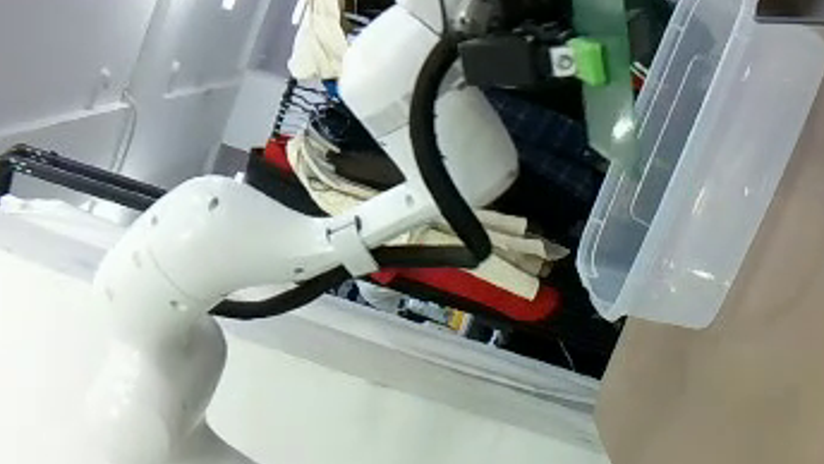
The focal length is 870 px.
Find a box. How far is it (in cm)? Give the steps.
Pixel: (710, 151)
Edge pixels: (636, 316), (758, 22)
Size in pixels = sqrt((758 - 636)**2 + (316 - 22)**2) = 318 px
Real size ~ 27.3 cm
Distance = focal length * real size / size in pixels = 870 * 27.3 / 318 = 74.7 cm
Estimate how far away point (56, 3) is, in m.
2.761
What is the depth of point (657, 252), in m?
0.728
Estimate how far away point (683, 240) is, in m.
0.732
